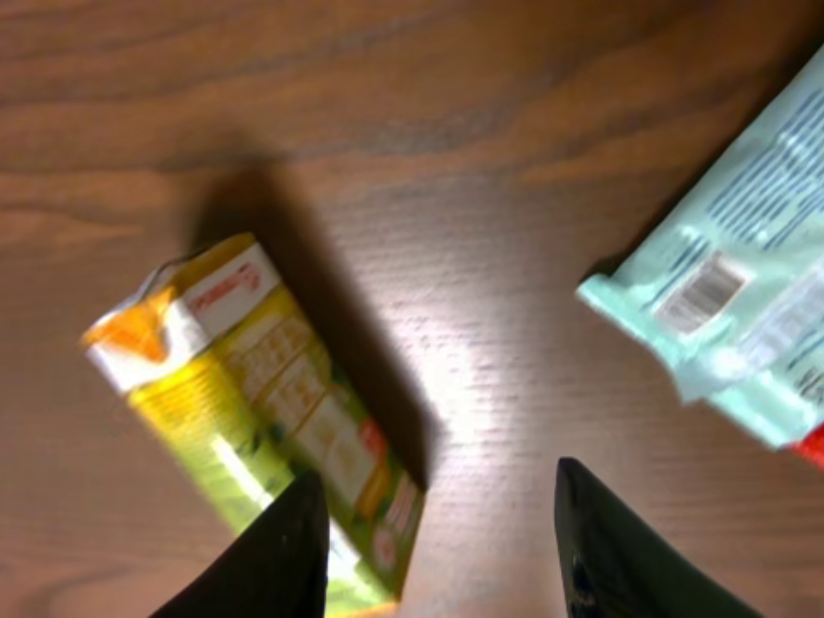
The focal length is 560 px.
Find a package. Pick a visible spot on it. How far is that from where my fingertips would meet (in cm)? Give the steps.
Where the fingertips would meet: at (426, 510), depth ≈ 9.5 cm
Package: at (210, 352), depth ≈ 16.8 cm
Forward = object depth - fingertip depth = 16.8 - 9.5 = 7.3 cm
Right of the fingertips ≈ -6.6 cm
Down from the fingertips ≈ -2.1 cm
Distance = √(forward² + right² + down²) = √(7.3² + (-6.6)² + (-2.1)²) = 10.1 cm
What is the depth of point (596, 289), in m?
0.18
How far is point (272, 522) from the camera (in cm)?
7.2
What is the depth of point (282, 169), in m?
0.19
